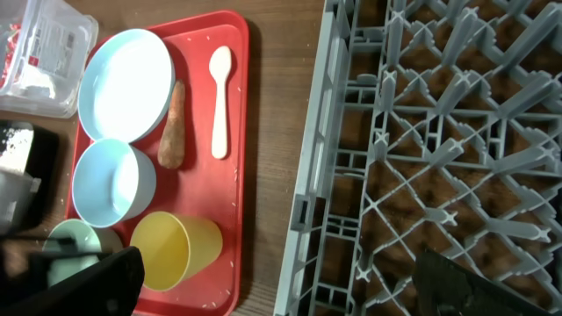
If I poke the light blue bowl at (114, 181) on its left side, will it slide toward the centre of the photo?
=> yes
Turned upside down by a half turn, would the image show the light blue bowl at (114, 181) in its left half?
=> no
